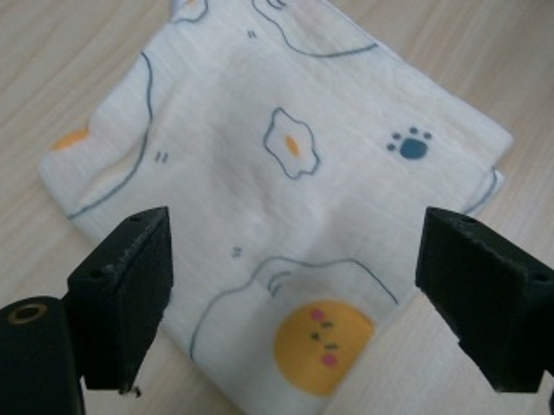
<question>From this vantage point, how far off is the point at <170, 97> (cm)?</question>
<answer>Approx. 17.5 centimetres</answer>
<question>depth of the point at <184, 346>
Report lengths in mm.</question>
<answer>Approx. 142 millimetres</answer>
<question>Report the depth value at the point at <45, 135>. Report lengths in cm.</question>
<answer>Approx. 16.7 centimetres</answer>
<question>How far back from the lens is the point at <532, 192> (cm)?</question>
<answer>Approx. 16.8 centimetres</answer>
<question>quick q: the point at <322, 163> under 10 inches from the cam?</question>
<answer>Yes</answer>
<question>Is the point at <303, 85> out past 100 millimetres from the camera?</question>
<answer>Yes</answer>
